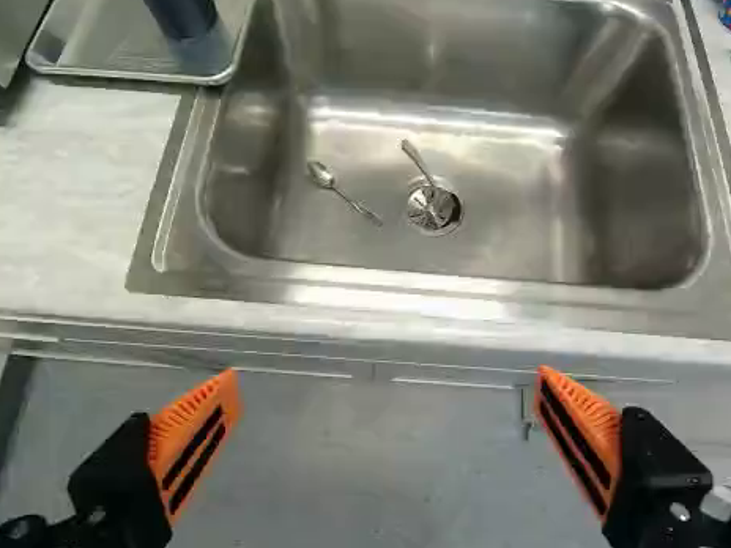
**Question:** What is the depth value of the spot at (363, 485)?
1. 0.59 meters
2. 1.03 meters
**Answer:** 2. 1.03 meters

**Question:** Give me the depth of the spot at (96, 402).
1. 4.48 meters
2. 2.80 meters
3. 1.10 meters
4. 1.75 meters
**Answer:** 3. 1.10 meters

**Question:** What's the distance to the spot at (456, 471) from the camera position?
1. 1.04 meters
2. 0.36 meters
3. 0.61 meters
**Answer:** 1. 1.04 meters

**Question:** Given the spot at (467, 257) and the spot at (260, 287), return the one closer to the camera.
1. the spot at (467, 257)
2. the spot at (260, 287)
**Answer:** 2. the spot at (260, 287)

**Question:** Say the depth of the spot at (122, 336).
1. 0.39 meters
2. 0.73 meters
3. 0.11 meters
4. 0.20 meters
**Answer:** 1. 0.39 meters

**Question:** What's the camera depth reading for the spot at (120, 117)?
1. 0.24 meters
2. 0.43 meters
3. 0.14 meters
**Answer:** 2. 0.43 meters

